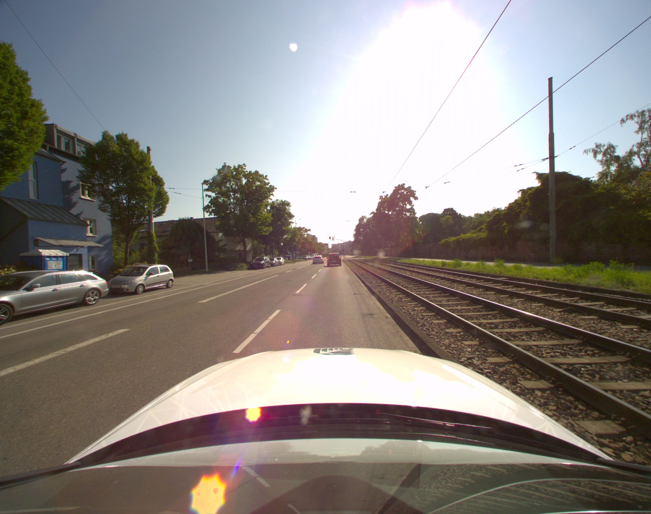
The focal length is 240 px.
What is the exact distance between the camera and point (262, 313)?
6333 millimetres

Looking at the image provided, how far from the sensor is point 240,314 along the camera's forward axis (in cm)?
621

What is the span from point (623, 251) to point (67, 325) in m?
22.6

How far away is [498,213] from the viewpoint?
73.1 feet

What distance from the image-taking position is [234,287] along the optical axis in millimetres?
11525

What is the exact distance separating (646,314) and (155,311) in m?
11.8

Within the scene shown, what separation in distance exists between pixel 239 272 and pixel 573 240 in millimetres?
27351

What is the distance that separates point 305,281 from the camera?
43.3 feet

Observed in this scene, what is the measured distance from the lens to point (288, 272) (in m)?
20.9

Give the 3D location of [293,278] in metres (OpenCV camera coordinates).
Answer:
(-2.32, 1.41, 15.37)

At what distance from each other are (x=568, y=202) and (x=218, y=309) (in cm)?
2012

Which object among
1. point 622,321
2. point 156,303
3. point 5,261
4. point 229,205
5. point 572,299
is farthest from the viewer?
point 229,205

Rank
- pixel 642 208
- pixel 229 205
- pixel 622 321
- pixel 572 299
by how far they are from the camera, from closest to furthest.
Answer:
1. pixel 622 321
2. pixel 572 299
3. pixel 642 208
4. pixel 229 205

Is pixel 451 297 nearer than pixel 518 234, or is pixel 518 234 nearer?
pixel 451 297

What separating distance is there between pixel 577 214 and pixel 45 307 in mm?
26816

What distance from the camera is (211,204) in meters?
33.6

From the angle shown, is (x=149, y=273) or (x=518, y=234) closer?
(x=149, y=273)

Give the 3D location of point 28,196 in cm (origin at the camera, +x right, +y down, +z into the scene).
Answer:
(-1715, -330, 1385)

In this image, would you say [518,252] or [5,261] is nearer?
[5,261]

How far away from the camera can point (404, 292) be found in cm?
880

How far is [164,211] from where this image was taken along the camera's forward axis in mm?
20988

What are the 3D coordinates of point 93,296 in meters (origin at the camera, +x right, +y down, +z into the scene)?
(-10.07, 1.73, 10.38)

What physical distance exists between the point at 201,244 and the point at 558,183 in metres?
33.2
